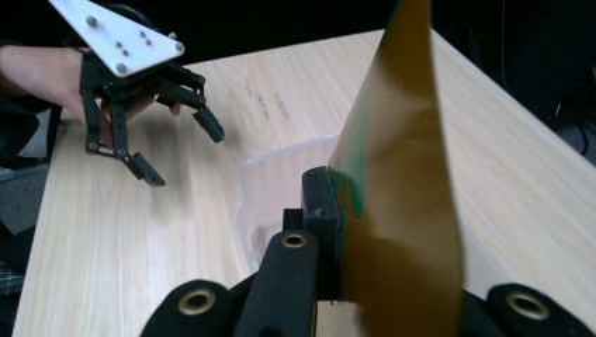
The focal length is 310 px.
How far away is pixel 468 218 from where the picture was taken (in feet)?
1.023

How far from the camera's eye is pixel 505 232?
0.303 meters

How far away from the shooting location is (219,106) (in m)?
0.415

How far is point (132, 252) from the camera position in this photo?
0.946ft

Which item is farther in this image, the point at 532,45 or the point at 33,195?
the point at 532,45

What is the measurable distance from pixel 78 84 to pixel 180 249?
0.181 m

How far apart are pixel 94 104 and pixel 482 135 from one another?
427 mm

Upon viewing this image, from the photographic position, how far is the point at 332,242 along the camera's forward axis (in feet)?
0.272

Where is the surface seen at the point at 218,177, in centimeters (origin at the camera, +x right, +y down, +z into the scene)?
(-8.8, 1.0, 34.1)

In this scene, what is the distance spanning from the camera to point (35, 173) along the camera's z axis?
110.5 cm

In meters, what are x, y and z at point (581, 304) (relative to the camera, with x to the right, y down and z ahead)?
(0.244, 0.117, 0.262)

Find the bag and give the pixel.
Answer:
(394, 176)

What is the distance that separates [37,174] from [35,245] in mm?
1065

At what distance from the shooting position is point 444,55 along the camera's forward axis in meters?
0.493

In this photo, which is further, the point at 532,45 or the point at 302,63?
the point at 532,45

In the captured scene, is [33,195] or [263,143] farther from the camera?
[33,195]

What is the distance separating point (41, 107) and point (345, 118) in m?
0.348

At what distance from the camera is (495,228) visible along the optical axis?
1.002 feet

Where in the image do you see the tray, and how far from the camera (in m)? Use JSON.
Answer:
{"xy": [267, 190], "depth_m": 0.270}
